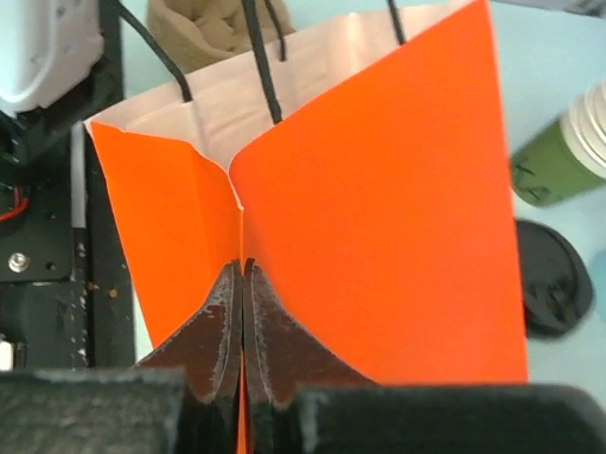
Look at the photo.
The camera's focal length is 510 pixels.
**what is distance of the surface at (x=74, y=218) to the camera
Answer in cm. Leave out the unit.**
37.9

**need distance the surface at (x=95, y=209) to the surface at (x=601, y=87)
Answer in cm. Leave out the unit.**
43.5

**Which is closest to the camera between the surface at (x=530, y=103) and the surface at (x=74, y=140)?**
surface at (x=74, y=140)

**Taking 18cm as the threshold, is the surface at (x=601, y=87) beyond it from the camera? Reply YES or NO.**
YES

